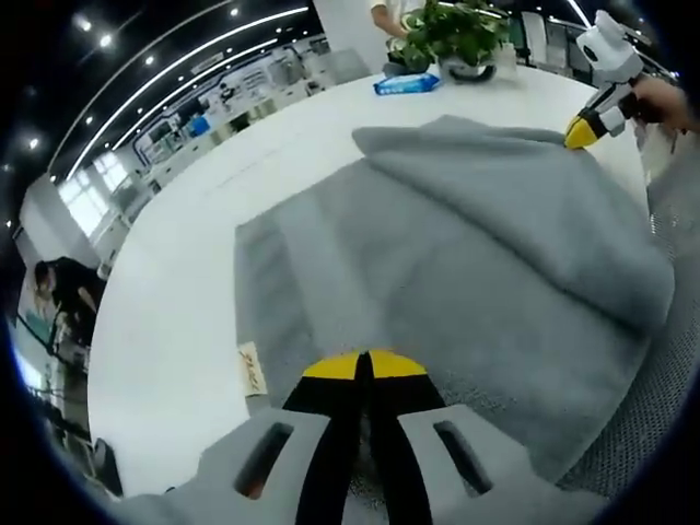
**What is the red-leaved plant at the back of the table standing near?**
The plant's leaves are green, not red, and it stands near a blue packet.

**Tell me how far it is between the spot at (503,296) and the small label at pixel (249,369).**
17.4 cm

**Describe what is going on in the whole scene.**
A grey cloth lies on a white table, with its far side folded over and a yellow-tipped gripper at the far right touching it. Another gripper with yellow tips is in the foreground, and a leafy plant and a blue packet sit at the back of the table. Behind the table is a large room with rows of lights on a dark ceiling, and a person in dark clothes is on the left.

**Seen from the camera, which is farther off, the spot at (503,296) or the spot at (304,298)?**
I'd go with the spot at (304,298).

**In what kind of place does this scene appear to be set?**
A large indoor office or workshop

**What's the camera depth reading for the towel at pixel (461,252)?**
I'd estimate 15.1 cm.

